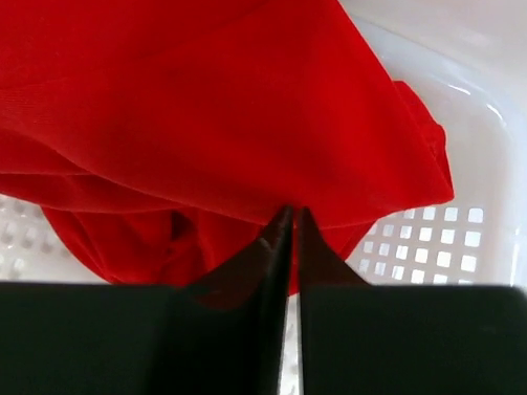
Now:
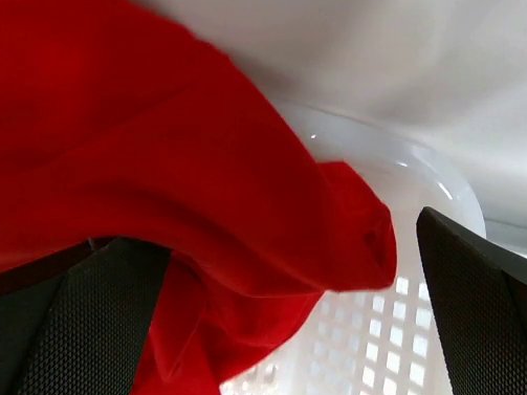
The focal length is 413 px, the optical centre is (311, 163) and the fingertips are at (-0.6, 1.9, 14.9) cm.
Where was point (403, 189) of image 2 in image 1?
[460, 117]
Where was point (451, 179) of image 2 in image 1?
[504, 108]
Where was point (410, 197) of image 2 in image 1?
[463, 126]
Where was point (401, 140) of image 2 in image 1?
[453, 63]
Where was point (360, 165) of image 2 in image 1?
[420, 87]
